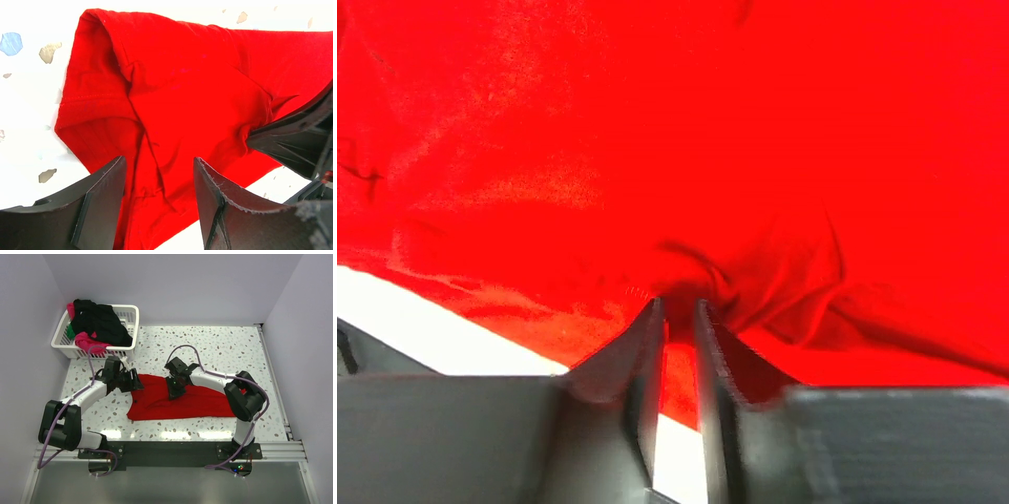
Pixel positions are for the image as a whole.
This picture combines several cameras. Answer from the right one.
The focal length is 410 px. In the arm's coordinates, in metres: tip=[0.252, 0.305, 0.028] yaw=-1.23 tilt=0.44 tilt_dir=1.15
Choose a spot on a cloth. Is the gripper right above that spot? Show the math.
Cloth: at (683, 158)
Spot straight below the gripper: (679, 304)
Error right in the picture ≈ 0.000 m
Error up in the picture ≈ 0.055 m
Picture right, in the arm's axes = (cos(yaw), sin(yaw)) = (cos(-1.23), sin(-1.23)) = (0.334, -0.942)
Picture up, in the arm's axes = (-sin(yaw), cos(yaw)) = (0.942, 0.334)
Move = error right * picture right + error up * picture up = 0.000 * (0.334, -0.942) + 0.055 * (0.942, 0.334) = (0.052, 0.018) m
Goal = tip + move = (0.252, 0.305) + (0.052, 0.018) = (0.304, 0.323) m
Length of the move = sqrt(0.052^2 + 0.018^2) = 0.055 m
Lined up (within 0.02 m)? 0.055 >= 0.02, so no
